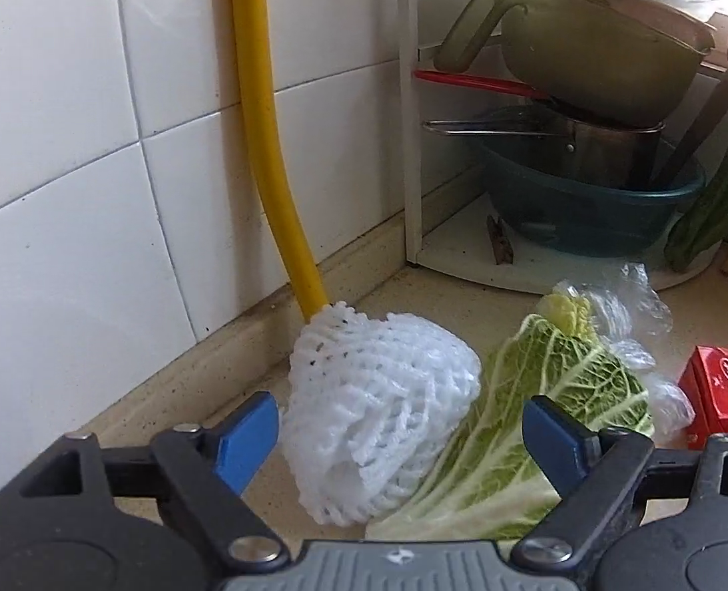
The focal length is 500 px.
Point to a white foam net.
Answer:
(381, 410)

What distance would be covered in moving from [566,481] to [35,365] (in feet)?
0.791

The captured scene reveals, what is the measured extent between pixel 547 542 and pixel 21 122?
0.752 feet

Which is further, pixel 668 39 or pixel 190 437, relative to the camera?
pixel 668 39

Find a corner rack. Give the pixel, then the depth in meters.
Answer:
(413, 91), 0.326 meters

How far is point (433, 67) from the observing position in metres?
0.324

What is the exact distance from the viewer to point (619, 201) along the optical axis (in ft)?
1.058

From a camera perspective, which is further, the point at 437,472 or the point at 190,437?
the point at 437,472

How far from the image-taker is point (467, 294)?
383mm

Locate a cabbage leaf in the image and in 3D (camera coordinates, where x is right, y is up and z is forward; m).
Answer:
(497,424), at (0.066, -0.064, 0.234)

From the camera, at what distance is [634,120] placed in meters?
0.333

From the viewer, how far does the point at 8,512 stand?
6.0cm

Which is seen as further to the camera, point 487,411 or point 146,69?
point 487,411

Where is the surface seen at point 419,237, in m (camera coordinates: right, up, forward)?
(0.046, 0.048, 0.401)

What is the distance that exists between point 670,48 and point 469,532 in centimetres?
34.0

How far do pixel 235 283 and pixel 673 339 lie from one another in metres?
0.320

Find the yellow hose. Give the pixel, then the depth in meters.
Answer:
(263, 91), 0.241 meters

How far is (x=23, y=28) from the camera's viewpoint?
145 millimetres

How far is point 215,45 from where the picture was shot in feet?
0.737

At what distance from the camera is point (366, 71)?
31.6cm

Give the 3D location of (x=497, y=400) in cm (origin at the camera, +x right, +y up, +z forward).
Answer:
(6.8, -5.4, 24.3)
